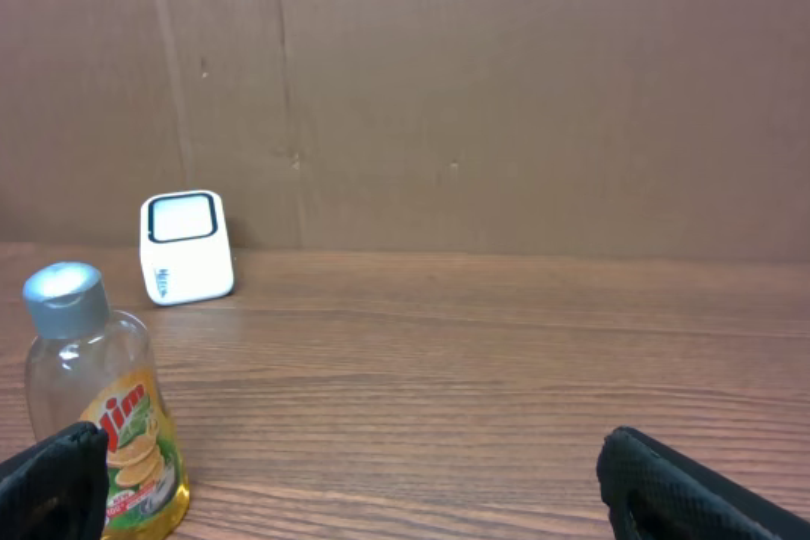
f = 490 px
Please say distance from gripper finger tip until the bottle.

0.184 meters.

